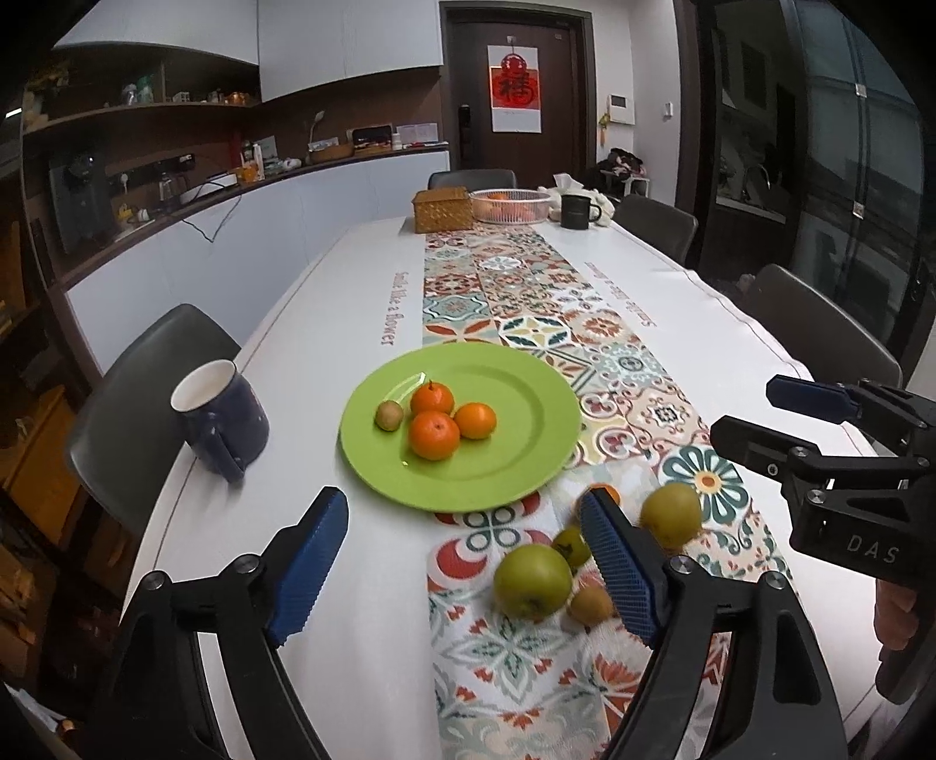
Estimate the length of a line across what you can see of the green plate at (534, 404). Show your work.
Real size ≈ 21.4 cm
Opposite edges: (340, 427), (579, 427)
Size in pixels = 579 - 340 = 239 px
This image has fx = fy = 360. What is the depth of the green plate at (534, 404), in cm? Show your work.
Distance = focal length * real size / size in pixels = 360 * 21.4 / 239 = 32.2 cm
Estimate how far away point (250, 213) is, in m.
1.19
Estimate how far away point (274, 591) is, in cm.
6.6
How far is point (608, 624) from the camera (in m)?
0.19
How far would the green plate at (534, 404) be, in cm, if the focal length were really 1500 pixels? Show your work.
Distance = focal length * real size / size in pixels = 1500 * 21.4 / 239 = 134.3 cm
